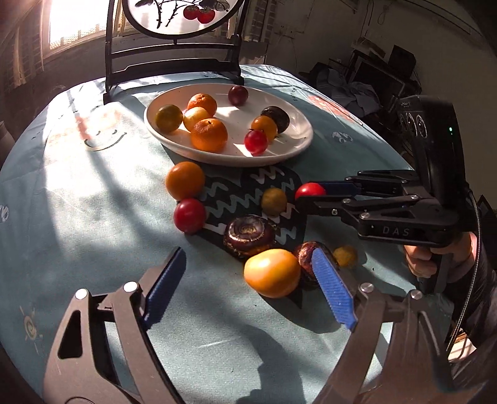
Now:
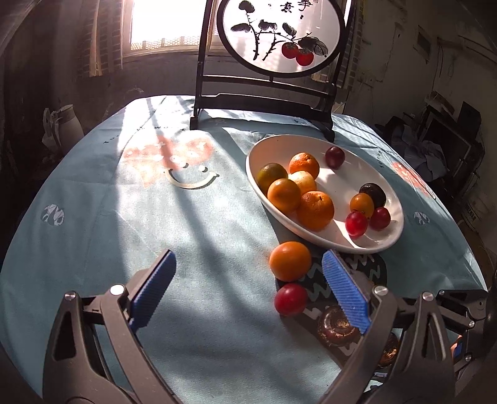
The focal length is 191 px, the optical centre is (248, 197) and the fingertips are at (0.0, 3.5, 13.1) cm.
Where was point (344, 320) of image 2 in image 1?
[250, 226]
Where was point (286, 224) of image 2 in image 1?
[182, 153]
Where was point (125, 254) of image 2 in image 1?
[54, 218]
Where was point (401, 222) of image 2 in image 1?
[310, 137]
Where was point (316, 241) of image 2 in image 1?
[208, 158]
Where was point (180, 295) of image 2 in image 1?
[96, 235]
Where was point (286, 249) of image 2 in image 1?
[177, 169]
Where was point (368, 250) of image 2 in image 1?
[268, 160]
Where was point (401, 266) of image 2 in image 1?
[319, 177]
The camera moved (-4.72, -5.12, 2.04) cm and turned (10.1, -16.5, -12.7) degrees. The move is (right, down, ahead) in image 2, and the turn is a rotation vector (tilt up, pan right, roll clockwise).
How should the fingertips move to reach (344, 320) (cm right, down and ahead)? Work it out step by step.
In image 1: (250, 226)
Lens distortion: too large to triangulate
Depth by eye ≈ 12.7 cm
Right of the camera ≈ 8.5 cm
Down from the camera ≈ 10.9 cm
From the fingertips = (right, down, depth) - fingertips = (8.5, 10.9, 12.7) - (0.0, 3.5, 13.1) = (8.5, 7.4, -0.4) cm
Would closing now pinch that exact spot? no
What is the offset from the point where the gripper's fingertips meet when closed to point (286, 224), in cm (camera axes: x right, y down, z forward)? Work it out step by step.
In image 1: (182, 153)
Lens distortion: too large to triangulate
Depth by eye ≈ 18.3 cm
Right of the camera = (x - centre x) * depth / focal length = (286 - 248) * 18.3 / 191 = 3.6 cm
Down from the camera = (y - centre y) * depth / focal length = (224 - 197) * 18.3 / 191 = 2.6 cm
From the fingertips = (right, down, depth) - fingertips = (3.6, 2.6, 18.3) - (0.0, 3.5, 13.1) = (3.6, -0.9, 5.2) cm
Would closing now pinch that exact spot? no
